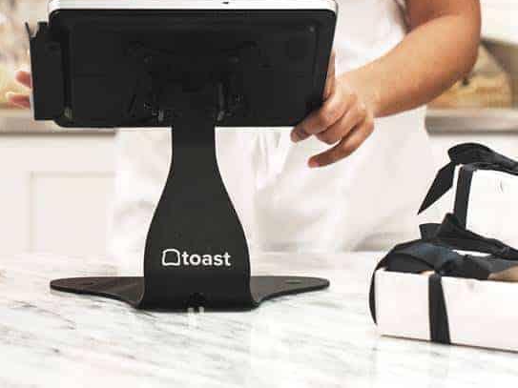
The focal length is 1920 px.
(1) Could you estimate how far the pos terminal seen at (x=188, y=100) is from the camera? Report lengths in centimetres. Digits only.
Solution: 207
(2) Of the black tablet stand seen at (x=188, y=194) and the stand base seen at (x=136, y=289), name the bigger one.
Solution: black tablet stand
